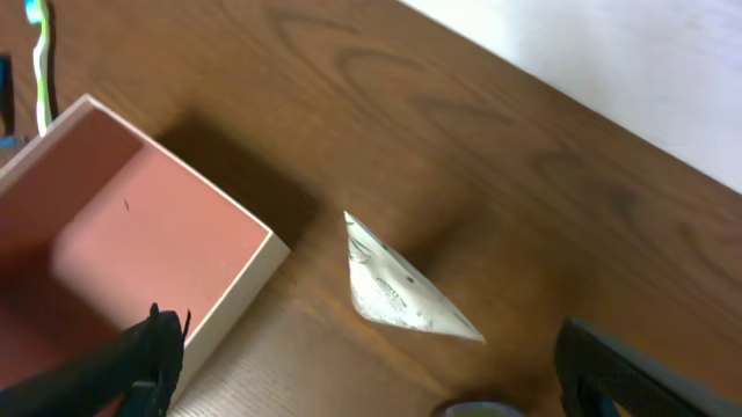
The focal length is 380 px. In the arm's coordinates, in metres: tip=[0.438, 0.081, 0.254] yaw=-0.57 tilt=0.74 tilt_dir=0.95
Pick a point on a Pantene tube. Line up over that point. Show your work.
Pantene tube: pixel (398, 300)
Where the gripper would land: (354, 331)
Gap right in the picture ≈ 0.019 m
Gap up in the picture ≈ 0.016 m
Picture right, in the arm's axes = (cos(yaw), sin(yaw)) = (cos(-0.57), sin(-0.57)) = (0.842, -0.540)
Picture up, in the arm's axes = (-sin(yaw), cos(yaw)) = (0.540, 0.842)
Move = gap right · picture right + gap up · picture up = 0.019 · (0.842, -0.540) + 0.016 · (0.540, 0.842) = (0.025, 0.003) m
Target = tip + move = (0.438, 0.081) + (0.025, 0.003) = (0.463, 0.084) m
Distance to move = √(0.025² + 0.003²) = 0.025 m
Lined up before moving (within 0.02 m)? 0.025 ≥ 0.02, so no
